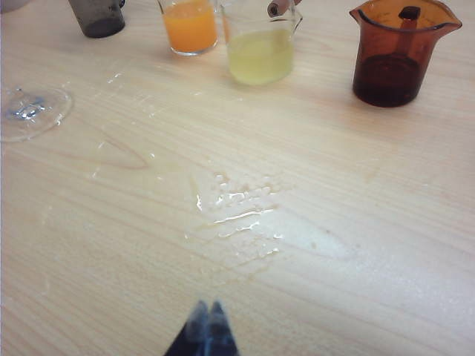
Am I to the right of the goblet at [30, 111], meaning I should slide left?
Yes.
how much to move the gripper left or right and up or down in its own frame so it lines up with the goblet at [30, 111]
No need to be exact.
7 in left, 1 in down.
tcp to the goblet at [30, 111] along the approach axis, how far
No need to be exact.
Approximately 9 in.
